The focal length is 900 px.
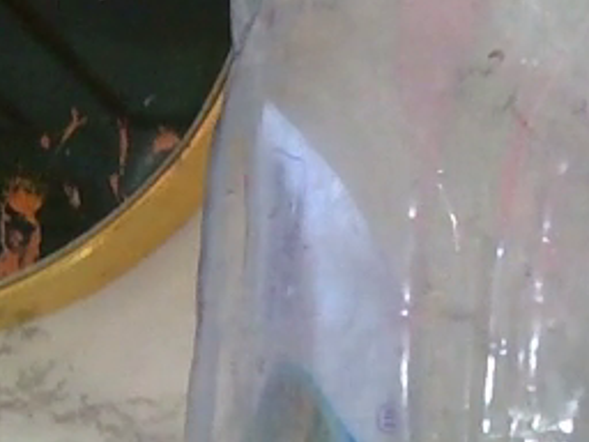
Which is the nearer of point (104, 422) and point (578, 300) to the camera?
point (578, 300)

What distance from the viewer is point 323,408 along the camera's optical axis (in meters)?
0.066

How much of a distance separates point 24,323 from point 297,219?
0.145m

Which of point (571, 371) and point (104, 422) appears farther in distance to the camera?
point (104, 422)

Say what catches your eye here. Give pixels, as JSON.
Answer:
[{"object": "clear plastic bottle", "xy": [475, 155]}]

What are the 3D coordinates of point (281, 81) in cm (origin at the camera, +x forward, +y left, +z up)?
(7.2, 0.1, 1.1)

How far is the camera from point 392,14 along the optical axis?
0.071 metres

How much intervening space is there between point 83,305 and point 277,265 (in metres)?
0.138

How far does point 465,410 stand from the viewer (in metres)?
0.063

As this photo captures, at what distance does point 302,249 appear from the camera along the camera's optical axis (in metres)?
0.068

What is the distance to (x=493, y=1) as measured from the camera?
0.071 metres

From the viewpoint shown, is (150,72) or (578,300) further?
(150,72)

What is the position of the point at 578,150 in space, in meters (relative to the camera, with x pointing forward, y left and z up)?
(0.068, -0.022, 0.005)

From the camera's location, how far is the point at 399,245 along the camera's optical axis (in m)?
0.065

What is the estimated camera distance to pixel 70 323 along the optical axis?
7.84 inches

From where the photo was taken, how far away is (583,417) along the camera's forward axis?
63 millimetres
